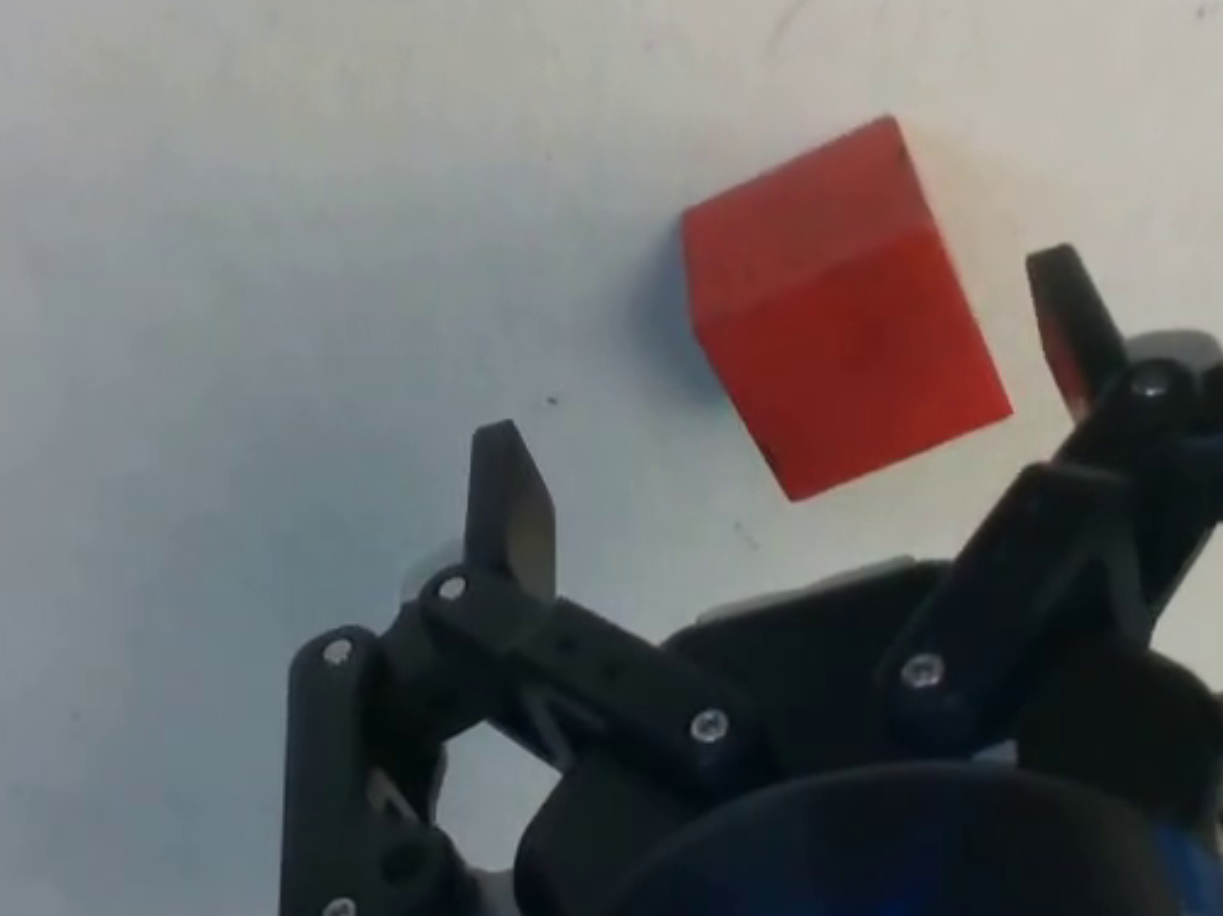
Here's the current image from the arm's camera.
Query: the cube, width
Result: From the image, the width of the cube is estimated at 4.9 centimetres.
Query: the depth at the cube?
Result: The camera depth at the cube is 28.2 centimetres.
